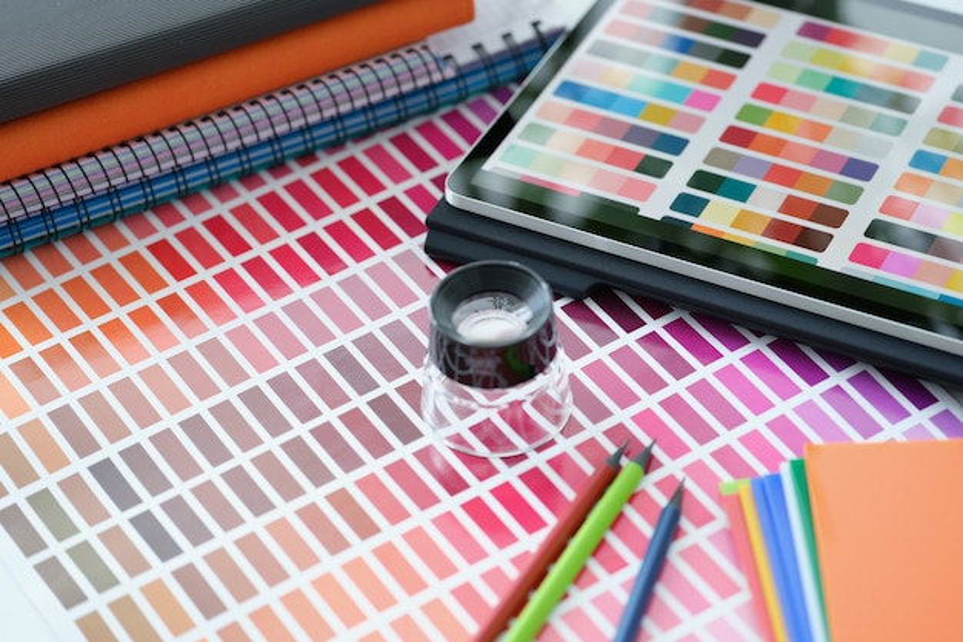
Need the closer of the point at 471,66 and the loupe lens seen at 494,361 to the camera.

It's the loupe lens seen at 494,361.

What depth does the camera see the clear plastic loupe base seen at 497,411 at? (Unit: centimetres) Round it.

I'd estimate 65 centimetres.

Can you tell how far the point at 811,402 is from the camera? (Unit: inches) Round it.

25 inches.

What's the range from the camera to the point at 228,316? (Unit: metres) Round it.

0.68 metres from the camera.

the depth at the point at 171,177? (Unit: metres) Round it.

It's about 0.71 metres away.

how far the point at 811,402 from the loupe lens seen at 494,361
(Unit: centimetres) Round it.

Around 10 centimetres, point to point.

